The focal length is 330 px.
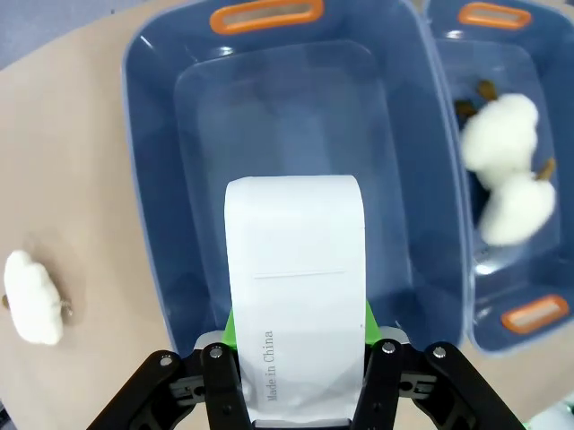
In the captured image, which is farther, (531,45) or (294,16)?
(531,45)

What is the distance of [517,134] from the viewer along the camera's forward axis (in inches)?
8.63

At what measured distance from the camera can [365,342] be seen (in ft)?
0.352

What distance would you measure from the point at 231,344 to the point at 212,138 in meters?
0.201

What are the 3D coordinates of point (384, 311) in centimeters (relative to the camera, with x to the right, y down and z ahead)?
(9.0, 8.5, 28.3)

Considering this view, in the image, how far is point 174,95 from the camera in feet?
0.848

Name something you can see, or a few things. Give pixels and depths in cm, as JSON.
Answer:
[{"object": "clock", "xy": [296, 296], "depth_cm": 10.1}, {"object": "blue basket floor", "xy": [279, 117], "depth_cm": 26.6}]

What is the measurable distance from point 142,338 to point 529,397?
0.506 metres

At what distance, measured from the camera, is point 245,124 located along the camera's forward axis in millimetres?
266

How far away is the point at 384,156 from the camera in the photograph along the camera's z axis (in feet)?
0.885

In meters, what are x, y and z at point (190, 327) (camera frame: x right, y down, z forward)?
(-0.070, 0.079, 0.222)

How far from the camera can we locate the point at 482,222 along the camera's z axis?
245 mm

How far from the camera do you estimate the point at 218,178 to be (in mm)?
271

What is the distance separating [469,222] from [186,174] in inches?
8.82

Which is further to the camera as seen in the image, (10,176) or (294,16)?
(10,176)

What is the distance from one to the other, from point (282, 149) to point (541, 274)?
1.006 ft

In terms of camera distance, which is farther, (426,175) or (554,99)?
(554,99)

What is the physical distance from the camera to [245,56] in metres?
0.259
